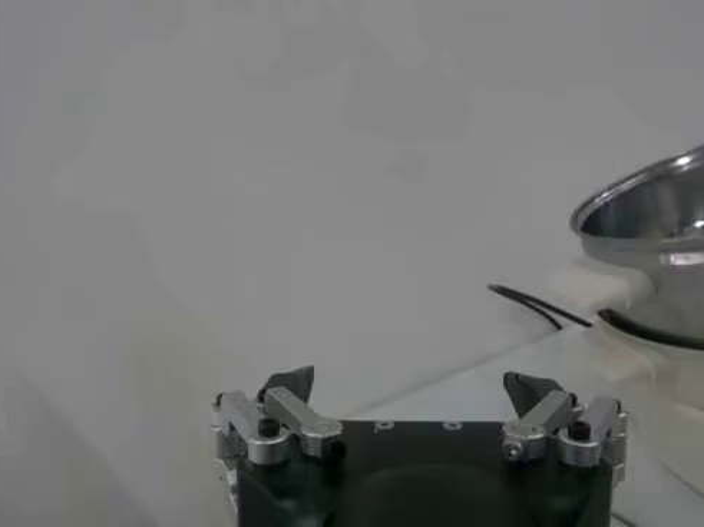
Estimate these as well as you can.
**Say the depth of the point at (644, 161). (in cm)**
About 64.1 cm from the camera.

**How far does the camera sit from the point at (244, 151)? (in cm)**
It's 60.0 cm away.

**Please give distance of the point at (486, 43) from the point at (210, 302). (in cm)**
Around 49.2 cm.

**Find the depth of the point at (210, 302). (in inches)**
The depth is 24.9 in.

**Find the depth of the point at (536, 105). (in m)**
0.615 m.

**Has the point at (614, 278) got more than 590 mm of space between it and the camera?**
nope

